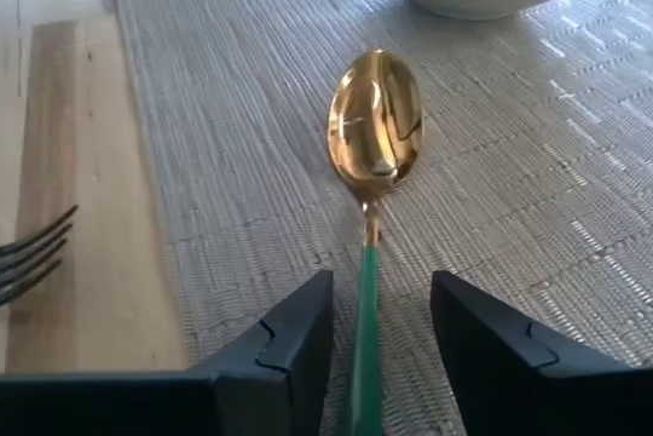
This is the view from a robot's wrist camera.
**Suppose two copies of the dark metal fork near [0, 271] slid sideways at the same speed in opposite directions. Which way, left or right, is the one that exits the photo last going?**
Right

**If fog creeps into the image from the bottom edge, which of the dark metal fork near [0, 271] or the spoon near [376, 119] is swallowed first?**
The dark metal fork

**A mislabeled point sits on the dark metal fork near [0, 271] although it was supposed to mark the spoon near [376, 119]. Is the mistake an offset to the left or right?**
Left

